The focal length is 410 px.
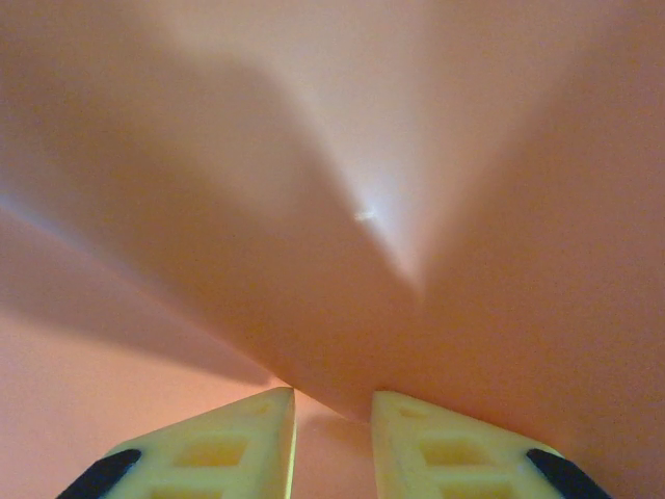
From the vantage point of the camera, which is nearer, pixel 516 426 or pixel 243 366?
pixel 516 426

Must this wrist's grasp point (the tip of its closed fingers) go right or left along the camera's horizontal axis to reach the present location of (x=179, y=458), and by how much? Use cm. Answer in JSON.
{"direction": "left", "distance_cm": 2.5}

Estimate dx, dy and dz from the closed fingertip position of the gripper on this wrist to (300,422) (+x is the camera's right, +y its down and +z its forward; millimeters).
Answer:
(-9, 8, 13)

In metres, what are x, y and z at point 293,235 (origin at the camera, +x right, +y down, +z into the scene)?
(-0.008, -0.004, 0.085)

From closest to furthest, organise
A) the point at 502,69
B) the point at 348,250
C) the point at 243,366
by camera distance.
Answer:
the point at 502,69 → the point at 348,250 → the point at 243,366

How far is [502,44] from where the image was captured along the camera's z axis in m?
0.061

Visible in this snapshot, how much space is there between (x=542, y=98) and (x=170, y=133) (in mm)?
69

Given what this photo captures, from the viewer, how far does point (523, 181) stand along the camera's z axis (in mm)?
65

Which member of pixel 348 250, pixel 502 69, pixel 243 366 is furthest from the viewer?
pixel 243 366

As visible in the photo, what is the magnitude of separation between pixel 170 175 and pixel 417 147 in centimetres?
5.2

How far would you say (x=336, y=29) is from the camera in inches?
2.81

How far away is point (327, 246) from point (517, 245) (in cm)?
3.5

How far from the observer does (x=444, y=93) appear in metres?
0.067

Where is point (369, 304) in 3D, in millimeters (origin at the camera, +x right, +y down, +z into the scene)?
(8, 11, 85)

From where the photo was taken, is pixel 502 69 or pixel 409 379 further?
pixel 409 379

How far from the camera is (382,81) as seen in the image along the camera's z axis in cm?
7.1

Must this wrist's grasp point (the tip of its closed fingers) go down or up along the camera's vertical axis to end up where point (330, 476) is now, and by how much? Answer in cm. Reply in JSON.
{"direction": "down", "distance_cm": 2.3}

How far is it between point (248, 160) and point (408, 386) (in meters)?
0.058

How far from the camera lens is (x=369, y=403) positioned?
9.4cm

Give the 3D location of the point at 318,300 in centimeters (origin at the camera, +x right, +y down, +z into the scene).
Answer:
(-0.3, 1.0, 8.8)

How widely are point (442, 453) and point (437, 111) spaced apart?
5.9 cm

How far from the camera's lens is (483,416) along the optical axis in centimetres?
8.1

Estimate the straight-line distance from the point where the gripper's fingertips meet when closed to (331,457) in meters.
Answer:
0.021

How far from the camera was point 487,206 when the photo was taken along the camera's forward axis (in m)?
0.069

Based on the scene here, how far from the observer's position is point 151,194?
0.295ft

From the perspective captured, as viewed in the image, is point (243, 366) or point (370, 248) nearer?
point (370, 248)
